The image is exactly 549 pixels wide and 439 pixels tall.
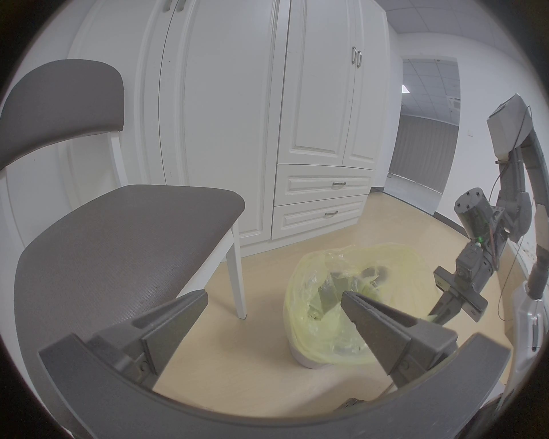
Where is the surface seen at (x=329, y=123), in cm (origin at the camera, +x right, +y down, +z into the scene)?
(24.9, -43.8, 57.3)

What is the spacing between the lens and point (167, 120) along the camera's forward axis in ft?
1.05

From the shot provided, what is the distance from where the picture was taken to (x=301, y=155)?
1.918 ft

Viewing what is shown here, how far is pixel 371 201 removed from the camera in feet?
5.39

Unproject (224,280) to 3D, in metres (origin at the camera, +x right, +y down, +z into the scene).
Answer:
(-0.215, 0.258, 0.592)

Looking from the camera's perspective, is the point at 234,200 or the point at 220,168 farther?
the point at 220,168

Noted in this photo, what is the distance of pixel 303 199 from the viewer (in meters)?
0.71

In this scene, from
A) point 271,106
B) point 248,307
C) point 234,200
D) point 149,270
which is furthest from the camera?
point 248,307

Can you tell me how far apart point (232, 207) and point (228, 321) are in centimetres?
44.1

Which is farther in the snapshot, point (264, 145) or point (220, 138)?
point (264, 145)

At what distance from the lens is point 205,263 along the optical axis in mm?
191

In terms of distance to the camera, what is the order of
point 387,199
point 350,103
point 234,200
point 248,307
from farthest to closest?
point 387,199, point 350,103, point 248,307, point 234,200

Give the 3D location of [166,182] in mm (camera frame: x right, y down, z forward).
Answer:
(-346, -120, 404)

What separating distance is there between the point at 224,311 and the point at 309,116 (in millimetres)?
817

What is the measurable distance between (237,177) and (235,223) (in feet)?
0.96

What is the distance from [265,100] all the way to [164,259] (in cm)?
54.2

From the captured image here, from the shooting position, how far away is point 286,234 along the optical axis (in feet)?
2.52

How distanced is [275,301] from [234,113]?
676mm

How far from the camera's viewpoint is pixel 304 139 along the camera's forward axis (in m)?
0.56

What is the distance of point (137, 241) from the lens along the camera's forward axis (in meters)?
0.12

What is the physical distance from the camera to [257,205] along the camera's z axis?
0.61 metres

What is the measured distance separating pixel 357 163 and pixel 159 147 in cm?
94.5

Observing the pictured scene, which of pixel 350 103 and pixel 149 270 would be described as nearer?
pixel 149 270
